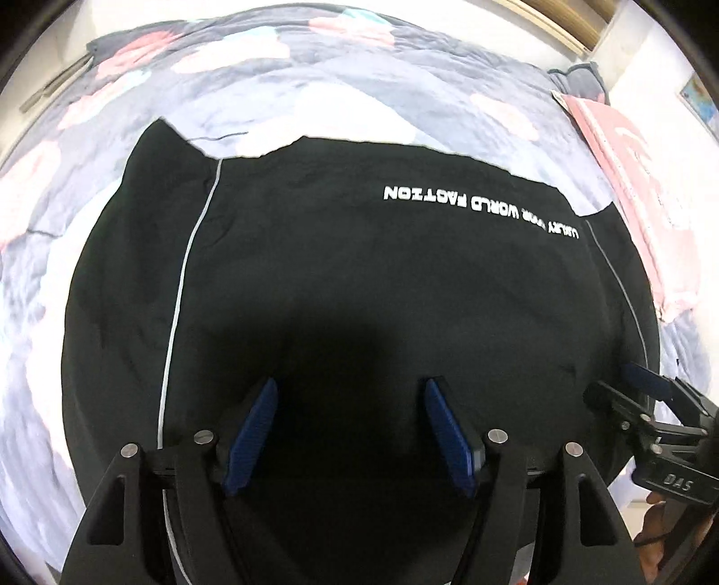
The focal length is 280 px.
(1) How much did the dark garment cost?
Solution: The photo can't show what the garment cost, so I can't tell.
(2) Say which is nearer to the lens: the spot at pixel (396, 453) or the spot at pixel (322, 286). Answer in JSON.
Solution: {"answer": "spot at pixel (396, 453)"}
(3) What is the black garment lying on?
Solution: It is lying on a grey, white and pink patterned cover.
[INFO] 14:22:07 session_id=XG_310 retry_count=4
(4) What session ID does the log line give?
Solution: XG_310
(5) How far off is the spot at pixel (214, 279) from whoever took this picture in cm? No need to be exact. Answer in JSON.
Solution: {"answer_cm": 13}
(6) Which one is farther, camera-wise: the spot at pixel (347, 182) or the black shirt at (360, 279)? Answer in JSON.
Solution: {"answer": "spot at pixel (347, 182)"}
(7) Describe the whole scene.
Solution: A black garment with thin pale piping and white lettering is spread out on a bed-like surface with a soft grey, white and pink cover. Black gripper jaws with blue pads reach in from the bottom edge, and another gripper is visible at the right with part of a hand near it. A pink item lies at the upper right.
